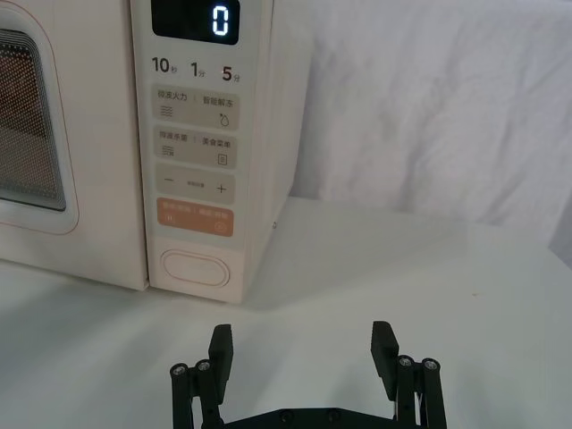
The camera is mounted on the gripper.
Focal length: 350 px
- Check which of the spot at pixel <88, 31> and the cream outlined button at <192, 267> is farther from the camera.
A) the cream outlined button at <192, 267>
B) the spot at pixel <88, 31>
- A)
- How far are the spot at pixel <47, 321> and the spot at pixel <37, 204> from each other?
A) 1 centimeter
B) 4 centimeters
C) 9 centimeters
D) 2 centimeters
- C)
- Tell me how far into the scene the orange button at <194, 217> sits, measured from the camera.
A) 55 centimeters
B) 117 centimeters
C) 26 centimeters
D) 12 centimeters
- C)
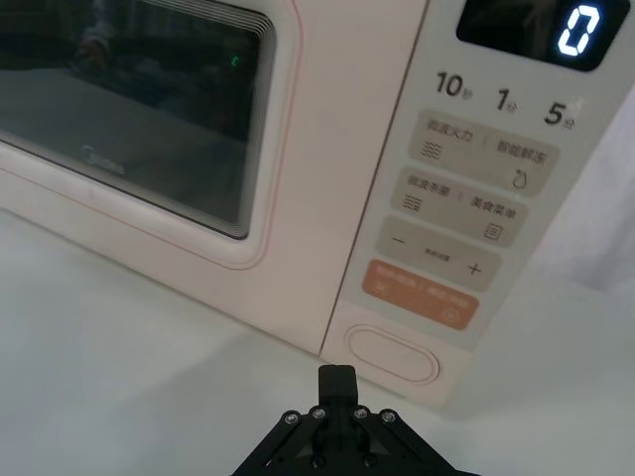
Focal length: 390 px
- Check which of the spot at pixel <408, 132> and the button at <391, 353> is farther from the camera.
A) the button at <391, 353>
B) the spot at pixel <408, 132>
- A)
- How far are the button at <391, 353> and the spot at pixel <631, 226> from each other?
A) 43 centimeters
B) 22 centimeters
- A)
- Tell me how far into the scene the spot at pixel <90, 214> sits, measured from the camera.
A) 54 centimeters
B) 28 centimeters
- B)
